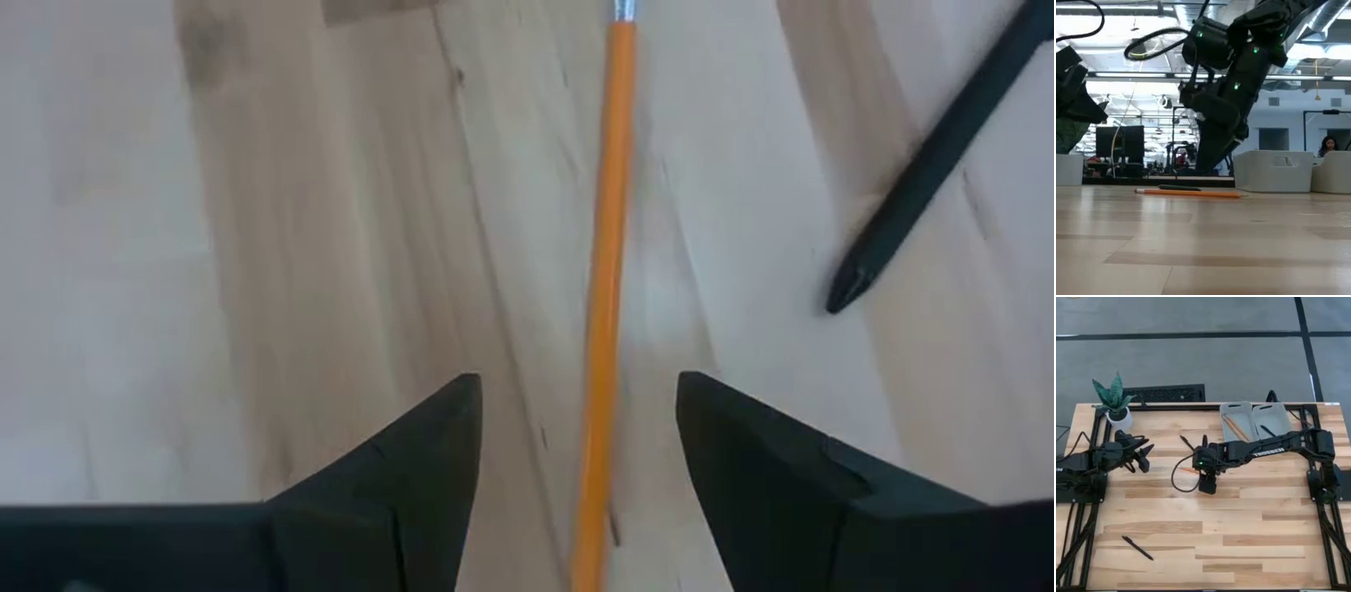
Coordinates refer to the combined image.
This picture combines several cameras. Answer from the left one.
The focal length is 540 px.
Euclidean distance to the pencil seen at 605,296 from fingertips = 0.043 m.
Euclidean distance to the pen seen at 944,140 from fingertips = 0.127 m.
